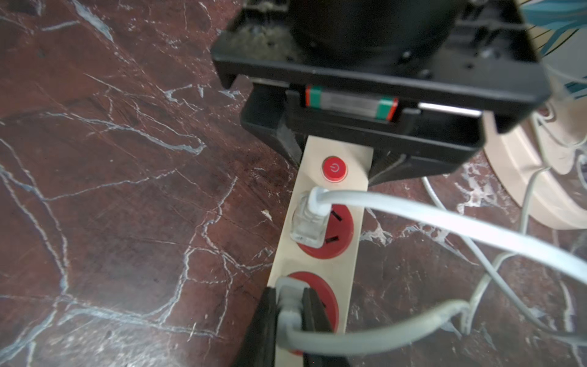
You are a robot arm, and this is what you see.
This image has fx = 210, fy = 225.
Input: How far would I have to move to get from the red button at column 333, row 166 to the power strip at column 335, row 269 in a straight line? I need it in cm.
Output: about 6 centimeters
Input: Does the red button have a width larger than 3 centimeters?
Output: nope
